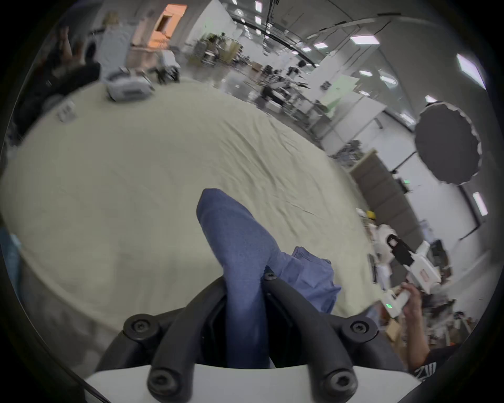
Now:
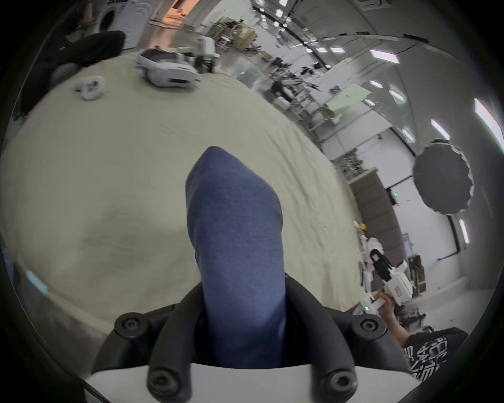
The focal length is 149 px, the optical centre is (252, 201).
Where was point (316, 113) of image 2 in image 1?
[311, 112]
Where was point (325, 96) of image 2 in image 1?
[316, 94]
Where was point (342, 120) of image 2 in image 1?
[337, 113]
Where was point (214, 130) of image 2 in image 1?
[162, 125]
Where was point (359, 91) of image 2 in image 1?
[348, 81]
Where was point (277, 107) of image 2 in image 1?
[268, 110]
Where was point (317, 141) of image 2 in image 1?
[315, 139]
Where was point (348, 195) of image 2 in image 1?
[348, 183]
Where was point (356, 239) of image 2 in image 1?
[363, 229]
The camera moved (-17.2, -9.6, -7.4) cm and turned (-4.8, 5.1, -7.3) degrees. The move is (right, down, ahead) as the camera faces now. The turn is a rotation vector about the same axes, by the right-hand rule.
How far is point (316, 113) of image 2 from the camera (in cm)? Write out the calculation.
Same point in image 1: (311, 112)
Lens distortion: too large to triangulate
Estimated depth ≈ 387.8 cm
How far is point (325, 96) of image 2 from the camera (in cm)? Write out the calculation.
Same point in image 1: (316, 94)
Lens distortion: too large to triangulate
Estimated depth ≈ 417.0 cm
